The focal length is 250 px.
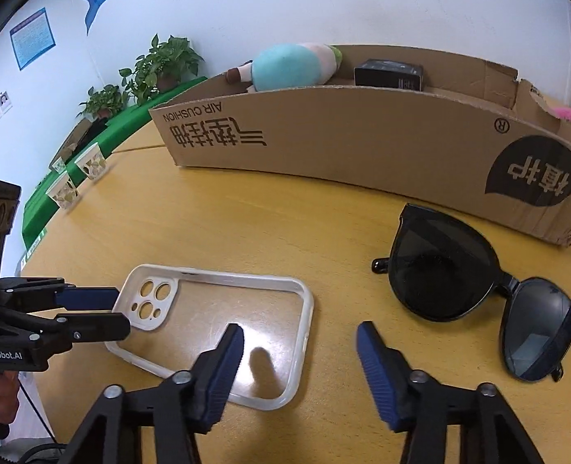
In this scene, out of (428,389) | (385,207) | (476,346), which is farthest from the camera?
(385,207)

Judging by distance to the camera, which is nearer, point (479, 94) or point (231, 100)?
point (231, 100)

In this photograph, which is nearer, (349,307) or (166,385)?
(166,385)

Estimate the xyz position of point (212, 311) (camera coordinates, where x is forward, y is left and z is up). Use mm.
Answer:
(150, 47, -49)

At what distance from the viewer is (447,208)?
15.9 cm

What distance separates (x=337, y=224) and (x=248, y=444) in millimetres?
148

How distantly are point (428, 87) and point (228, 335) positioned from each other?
1.556ft

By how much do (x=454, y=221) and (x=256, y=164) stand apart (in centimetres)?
17.6

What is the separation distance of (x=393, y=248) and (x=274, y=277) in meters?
0.071

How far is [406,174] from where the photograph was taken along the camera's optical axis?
6.18 inches

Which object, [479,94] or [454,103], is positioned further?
[479,94]

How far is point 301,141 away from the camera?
0.183 metres

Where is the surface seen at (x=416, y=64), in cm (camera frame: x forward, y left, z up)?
(31.9, -21.3, 29.5)

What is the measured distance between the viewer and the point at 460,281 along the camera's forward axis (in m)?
0.098

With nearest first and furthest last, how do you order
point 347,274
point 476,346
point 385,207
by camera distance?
point 476,346 < point 347,274 < point 385,207

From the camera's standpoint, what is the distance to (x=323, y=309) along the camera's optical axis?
0.134 meters

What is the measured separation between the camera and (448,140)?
0.393 feet

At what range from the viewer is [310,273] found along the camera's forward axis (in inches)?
6.00

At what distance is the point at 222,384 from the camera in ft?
0.252

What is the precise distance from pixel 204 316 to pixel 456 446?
0.537ft

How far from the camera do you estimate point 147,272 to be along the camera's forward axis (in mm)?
186

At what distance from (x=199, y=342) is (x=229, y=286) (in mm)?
42

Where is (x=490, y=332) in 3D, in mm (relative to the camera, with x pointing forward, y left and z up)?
(96, -112, -51)
